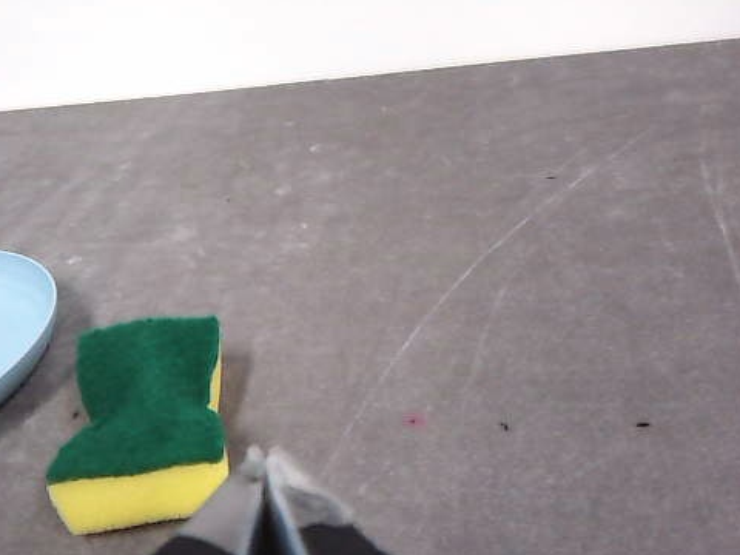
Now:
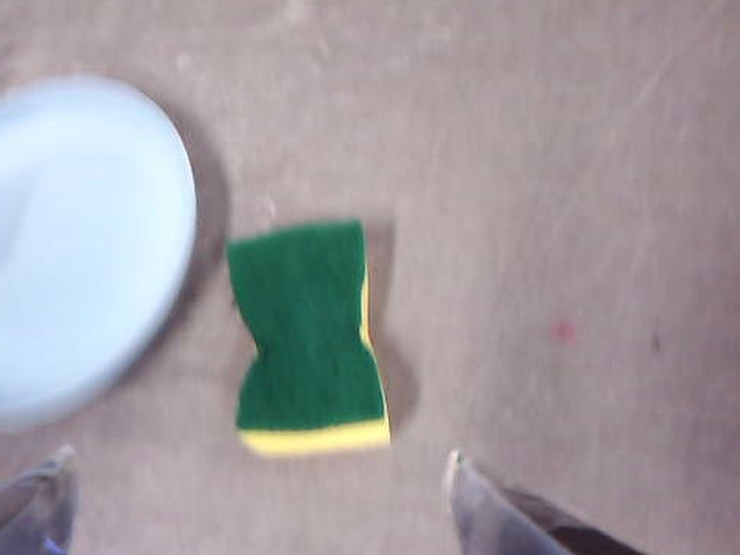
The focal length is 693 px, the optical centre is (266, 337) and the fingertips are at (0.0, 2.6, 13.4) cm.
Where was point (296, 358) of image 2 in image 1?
[132, 409]
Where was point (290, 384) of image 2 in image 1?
[121, 431]
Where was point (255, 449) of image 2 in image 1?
[68, 512]
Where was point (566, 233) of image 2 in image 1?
[411, 353]
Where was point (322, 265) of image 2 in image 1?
[175, 343]
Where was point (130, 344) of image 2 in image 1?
out of view
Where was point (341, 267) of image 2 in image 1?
[194, 344]
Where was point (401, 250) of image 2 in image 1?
[257, 368]
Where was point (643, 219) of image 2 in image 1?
[478, 342]
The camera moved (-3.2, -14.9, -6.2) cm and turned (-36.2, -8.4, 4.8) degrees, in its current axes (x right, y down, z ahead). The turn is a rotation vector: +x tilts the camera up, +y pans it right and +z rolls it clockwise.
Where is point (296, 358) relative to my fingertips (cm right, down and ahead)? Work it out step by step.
In image 1: (132, 409)
Lens distortion: small
Without the rotation = (132, 409) rotated by (36.2, 8.4, -4.8) degrees = (214, -56)
Parallax in y = -56 - 358 = -414 px
Pixels from centre = -56 - 337 = -393 px
Depth = (focal length × move down - pixels from centre × move ahead) / parallax = (693 × (-14.9) - (-393) × (-6.2)) / (-414) = (-10325.7 - 2436.6) / (-414) = -12762.3 / (-414) = 30.8 cm
Right of the camera = (x - centre x) × depth / focal length = (296 - 266) × 30.8 / 693 = 1.3 cm
Down from the camera = (y - centre y) × depth / focal length = (358 - 337) × 30.8 / 693 = 0.9 cm
From the fingertips = (right, down, depth) - fingertips = (1.3, 0.9, 30.8) - (0.0, 2.6, 13.4) = (1.3, -1.7, 17.4) cm
Between the fingers? no
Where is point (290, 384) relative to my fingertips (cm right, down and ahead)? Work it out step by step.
In image 1: (121, 431)
Lens distortion: small
Without the rotation = (121, 431) rotated by (36.2, 8.4, -4.8) degrees = (206, -27)
Parallax in y = -27 - 384 = -411 px
Pixels from centre = -27 - 337 = -364 px
Depth = (focal length × move down - pixels from centre × move ahead) / parallax = (693 × (-14.9) - (-364) × (-6.2)) / (-411) = (-10325.7 - 2256.8) / (-411) = -12582.5 / (-411) = 30.6 cm
Right of the camera = (x - centre x) × depth / focal length = (290 - 266) × 30.6 / 693 = 1.1 cm
Down from the camera = (y - centre y) × depth / focal length = (384 - 337) × 30.6 / 693 = 2.1 cm
From the fingertips = (right, down, depth) - fingertips = (1.1, 2.1, 30.6) - (0.0, 2.6, 13.4) = (1.1, -0.5, 17.2) cm
Between the fingers? no
